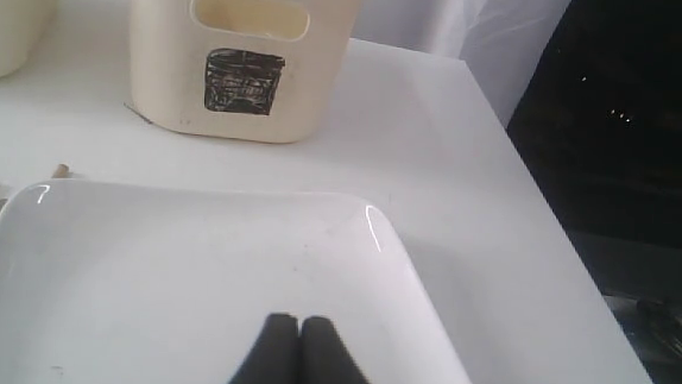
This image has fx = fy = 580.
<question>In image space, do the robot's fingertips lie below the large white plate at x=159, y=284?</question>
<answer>Yes.</answer>
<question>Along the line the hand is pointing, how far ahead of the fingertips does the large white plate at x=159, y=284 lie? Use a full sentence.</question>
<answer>Depth-wise, along the approach, the large white plate at x=159, y=284 lies in front of the fingers by 20.4 centimetres.</answer>
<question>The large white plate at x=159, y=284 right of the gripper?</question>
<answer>no</answer>
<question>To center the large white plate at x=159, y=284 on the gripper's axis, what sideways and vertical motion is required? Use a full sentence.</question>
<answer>To center the large white plate at x=159, y=284 on the tool axis, the gripper moves 8.0 centimetres to the left and 9.5 centimetres down.</answer>
